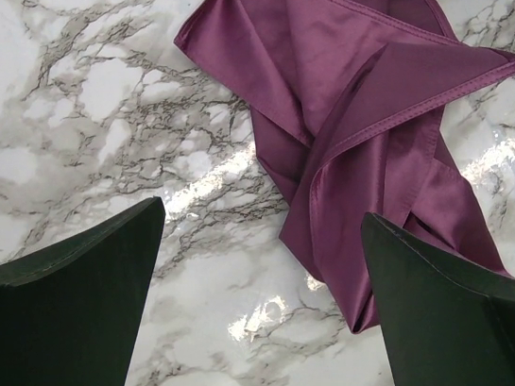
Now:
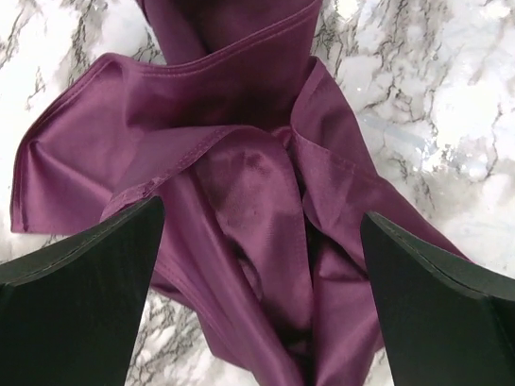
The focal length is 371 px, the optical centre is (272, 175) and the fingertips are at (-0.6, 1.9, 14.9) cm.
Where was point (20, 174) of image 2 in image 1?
[206, 4]
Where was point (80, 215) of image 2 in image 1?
[237, 66]
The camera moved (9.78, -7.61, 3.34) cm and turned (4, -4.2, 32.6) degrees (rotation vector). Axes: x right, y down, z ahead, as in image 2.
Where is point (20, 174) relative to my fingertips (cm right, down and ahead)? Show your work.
Same point in image 1: (206, 4)
Lens distortion: small
With the camera's turn undone = (206, 4) rotated by (-4, 4.2, -32.6) degrees = (163, 88)
Disparity in x = 163 − 20 = 143 px
Pixels from centre = 163 − 272 = -109 px
Depth = (focal length × move right − pixels from centre × move ahead) / disparity = (371 × 9.78 − (-109) × 3.34) / 143 = (3628.38 − (-364.06)) / 143 = 3992.44 / 143 = 27.9 cm
Right of the camera ≈ -19.2 cm
Down from the camera ≈ -0.1 cm
Offset = (right, down, depth) − fingertips = (-19.2, -0.1, 27.9) − (-0.6, 1.9, 14.9) = (-18.6, -2.0, 13.0) cm
Is that point where the fingertips would close? no
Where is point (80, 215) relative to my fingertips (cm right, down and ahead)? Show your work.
Same point in image 1: (237, 66)
Lens distortion: small
With the camera's turn undone = (237, 66) rotated by (-4, 4.2, -32.6) degrees = (218, 121)
Disparity in x = 218 − 80 = 138 px
Pixels from centre = 218 − 272 = -54 px
Depth = (focal length × move right − pixels from centre × move ahead) / disparity = (371 × 9.78 − (-54) × 3.34) / 138 = (3628.38 − (-180.36)) / 138 = 3808.74 / 138 = 27.6 cm
Right of the camera = (x − centre x) × depth / focal length = (80 − 272) × 27.6 / 371 = -14.3 cm
Down from the camera = (y − centre y) × depth / focal length = (215 − 175) × 27.6 / 371 = 3.0 cm
Offset = (right, down, depth) − fingertips = (-14.3, 3.0, 27.6) − (-0.6, 1.9, 14.9) = (-13.7, 1.1, 12.7) cm
Is that point where the fingertips would close? no
